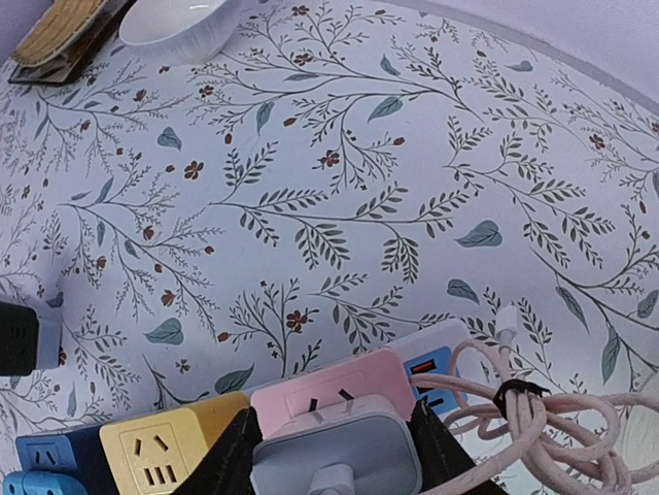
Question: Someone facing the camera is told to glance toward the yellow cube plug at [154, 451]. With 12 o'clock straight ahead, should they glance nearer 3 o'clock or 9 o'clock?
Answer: 3 o'clock

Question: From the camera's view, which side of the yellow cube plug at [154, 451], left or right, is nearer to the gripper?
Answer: Right

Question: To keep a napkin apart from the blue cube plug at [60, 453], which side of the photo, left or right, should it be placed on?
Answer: Right

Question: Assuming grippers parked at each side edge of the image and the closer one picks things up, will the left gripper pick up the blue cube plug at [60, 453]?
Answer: Yes

